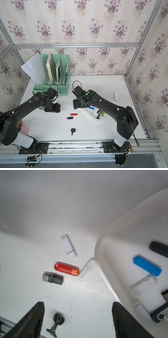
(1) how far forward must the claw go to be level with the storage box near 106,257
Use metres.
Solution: 0.122
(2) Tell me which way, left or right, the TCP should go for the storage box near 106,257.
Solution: right
